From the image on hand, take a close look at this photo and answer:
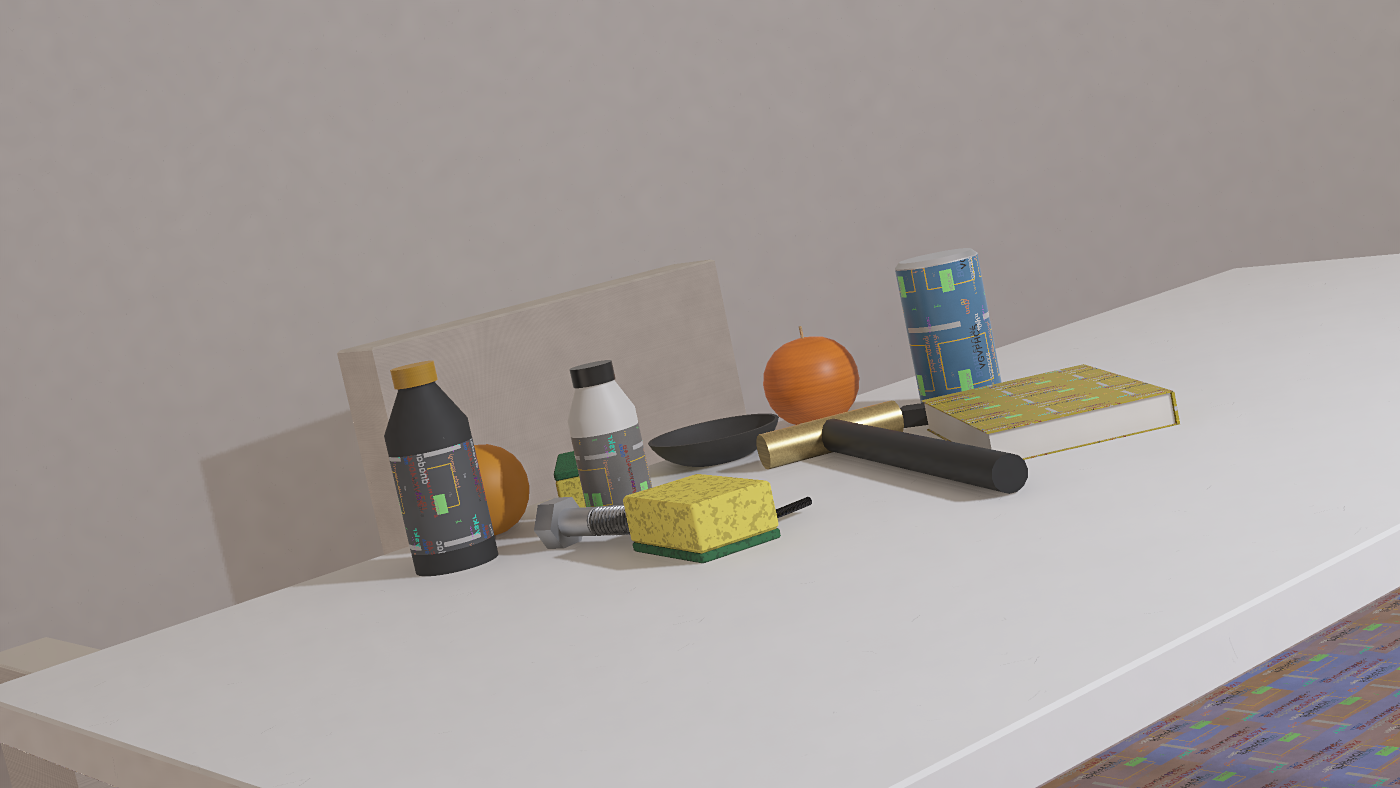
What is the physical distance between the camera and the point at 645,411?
3.443 metres

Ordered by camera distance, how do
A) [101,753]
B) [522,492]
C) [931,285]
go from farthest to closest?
[931,285]
[522,492]
[101,753]

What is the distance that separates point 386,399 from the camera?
10.243ft

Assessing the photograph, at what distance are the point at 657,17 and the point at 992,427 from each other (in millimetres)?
3027

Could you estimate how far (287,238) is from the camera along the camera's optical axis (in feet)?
13.034

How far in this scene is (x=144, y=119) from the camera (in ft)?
12.720

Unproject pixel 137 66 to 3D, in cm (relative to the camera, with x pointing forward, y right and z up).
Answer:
(386.6, -114.4, 66.6)

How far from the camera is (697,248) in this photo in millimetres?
4221

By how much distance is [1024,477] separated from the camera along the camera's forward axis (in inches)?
45.74

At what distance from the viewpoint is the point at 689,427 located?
154.8 centimetres

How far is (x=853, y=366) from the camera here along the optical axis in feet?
5.099

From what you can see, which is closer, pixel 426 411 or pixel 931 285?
pixel 426 411

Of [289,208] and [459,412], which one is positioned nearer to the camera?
[459,412]

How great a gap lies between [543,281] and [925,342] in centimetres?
269.8

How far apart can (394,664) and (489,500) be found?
0.298 meters

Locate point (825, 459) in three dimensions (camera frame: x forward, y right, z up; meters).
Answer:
(1.409, 0.093, -0.049)

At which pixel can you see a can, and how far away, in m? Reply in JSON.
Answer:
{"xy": [947, 322], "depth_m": 1.479}

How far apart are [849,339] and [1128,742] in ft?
5.108

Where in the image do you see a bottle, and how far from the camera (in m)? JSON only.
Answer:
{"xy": [605, 437], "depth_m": 1.296}
